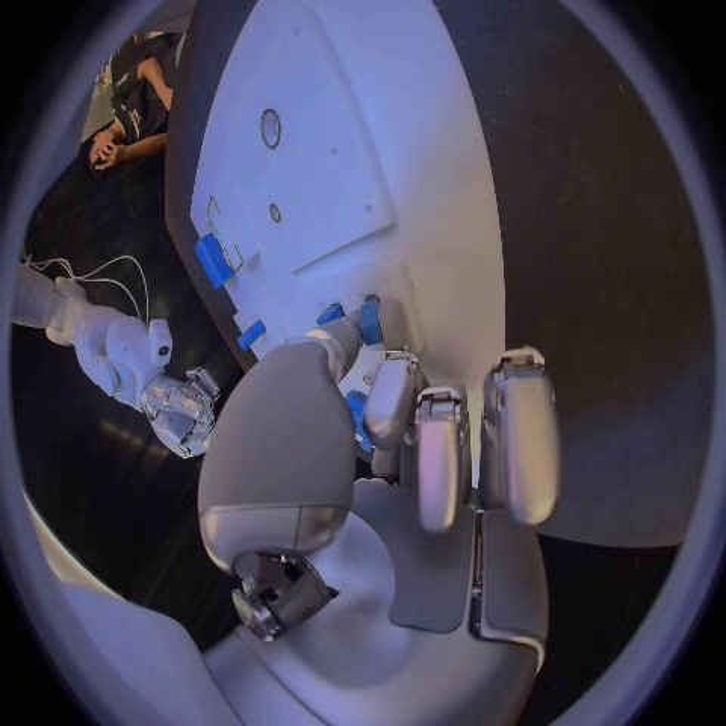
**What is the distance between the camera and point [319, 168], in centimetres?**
about 9.3 cm

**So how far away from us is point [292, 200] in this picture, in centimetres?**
about 11.5 cm

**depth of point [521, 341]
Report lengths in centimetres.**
about 9.4 cm

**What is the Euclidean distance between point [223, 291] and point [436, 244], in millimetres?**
about 358 mm

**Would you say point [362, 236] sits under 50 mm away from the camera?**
no

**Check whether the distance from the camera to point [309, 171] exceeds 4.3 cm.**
yes

